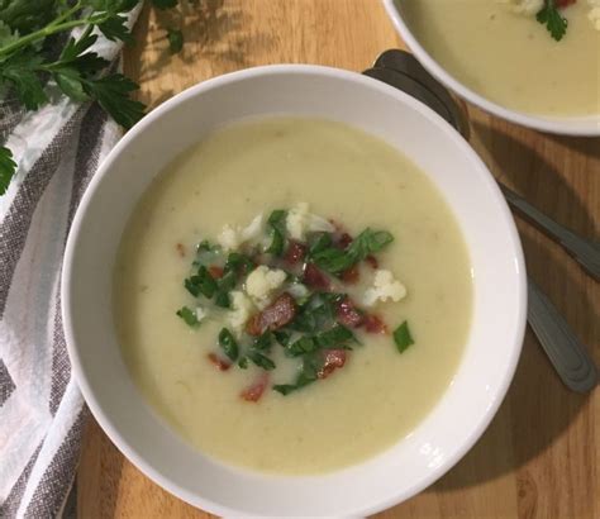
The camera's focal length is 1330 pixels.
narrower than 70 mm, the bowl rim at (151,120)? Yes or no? no
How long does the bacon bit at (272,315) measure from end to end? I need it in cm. 2.1 cm
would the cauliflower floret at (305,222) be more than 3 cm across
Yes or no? no
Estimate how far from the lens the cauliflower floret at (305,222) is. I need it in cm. 50.0 cm
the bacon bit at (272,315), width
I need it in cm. 0.9 cm
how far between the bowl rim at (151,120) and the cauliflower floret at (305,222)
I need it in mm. 69 mm
